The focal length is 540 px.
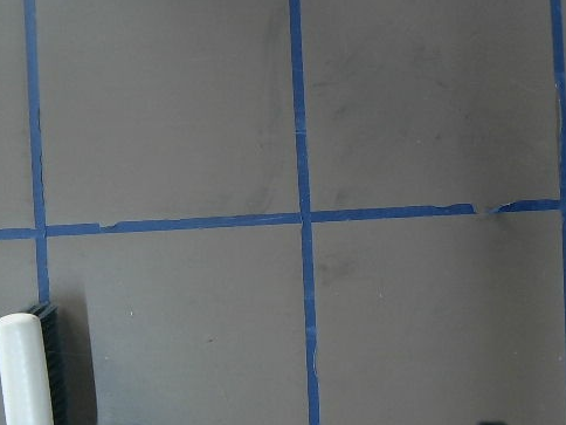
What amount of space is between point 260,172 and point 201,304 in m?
0.133

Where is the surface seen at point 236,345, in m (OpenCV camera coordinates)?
(-0.043, 0.123, 0.492)

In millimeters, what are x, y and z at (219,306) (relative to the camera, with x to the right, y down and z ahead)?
(-59, 86, 493)

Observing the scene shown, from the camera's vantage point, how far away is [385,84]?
1.633 feet

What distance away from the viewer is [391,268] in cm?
49.5

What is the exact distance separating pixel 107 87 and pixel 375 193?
263 millimetres

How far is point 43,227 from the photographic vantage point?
1.614 ft

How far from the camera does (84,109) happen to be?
49.4cm

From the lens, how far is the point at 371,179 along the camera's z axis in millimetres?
496

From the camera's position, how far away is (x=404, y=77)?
49.8 centimetres

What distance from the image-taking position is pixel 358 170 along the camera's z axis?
496mm

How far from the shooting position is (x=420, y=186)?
0.497 metres

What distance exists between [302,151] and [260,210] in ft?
0.215

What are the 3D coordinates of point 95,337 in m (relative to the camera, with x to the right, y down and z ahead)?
(-0.173, 0.116, 0.491)

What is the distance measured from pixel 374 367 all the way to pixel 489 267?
139 mm

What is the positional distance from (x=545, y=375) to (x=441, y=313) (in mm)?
112

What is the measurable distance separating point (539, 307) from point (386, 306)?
0.140m

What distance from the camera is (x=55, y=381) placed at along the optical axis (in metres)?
0.471
